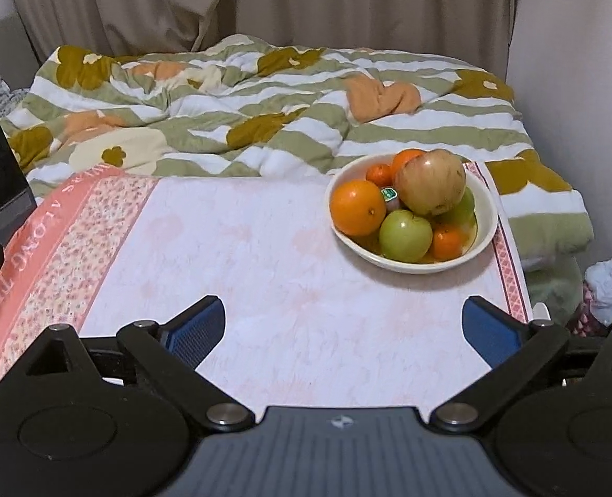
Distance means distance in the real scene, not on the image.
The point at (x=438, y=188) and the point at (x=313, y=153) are 0.51 m apart.
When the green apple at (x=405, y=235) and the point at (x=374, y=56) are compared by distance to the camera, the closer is the green apple at (x=405, y=235).
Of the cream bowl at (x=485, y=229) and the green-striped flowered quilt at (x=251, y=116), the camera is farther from the green-striped flowered quilt.
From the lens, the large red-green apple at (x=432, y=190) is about 0.37 m away.
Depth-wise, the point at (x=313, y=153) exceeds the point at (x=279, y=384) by 0.50 m.
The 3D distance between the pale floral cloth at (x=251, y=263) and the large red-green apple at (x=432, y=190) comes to 0.21 m.
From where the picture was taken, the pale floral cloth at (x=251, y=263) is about 0.43 m away.
